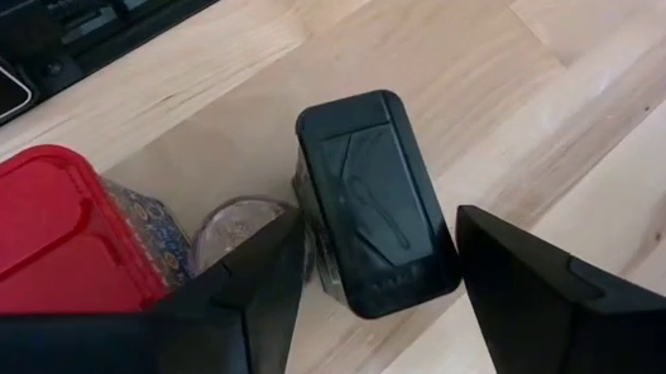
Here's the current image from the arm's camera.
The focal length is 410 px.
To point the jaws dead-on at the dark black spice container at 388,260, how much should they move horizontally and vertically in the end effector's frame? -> right: 2 mm, then down: 6 mm
